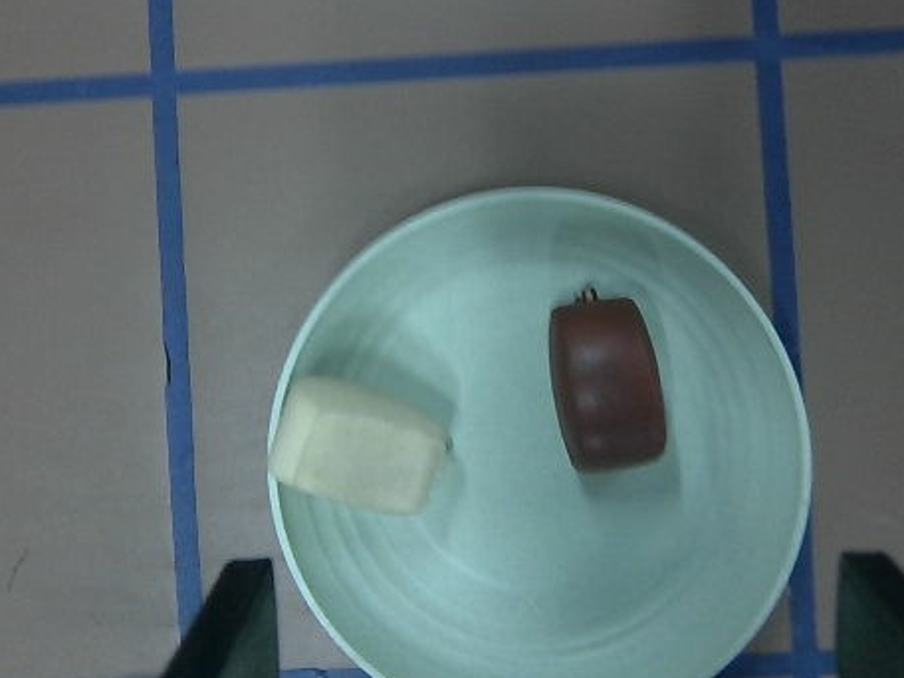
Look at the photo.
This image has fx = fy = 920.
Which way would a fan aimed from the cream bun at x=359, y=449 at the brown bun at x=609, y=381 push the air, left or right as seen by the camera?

Right

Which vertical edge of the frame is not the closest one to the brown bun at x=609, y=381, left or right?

Left

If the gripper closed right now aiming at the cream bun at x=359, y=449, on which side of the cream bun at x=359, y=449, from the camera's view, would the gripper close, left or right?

Right

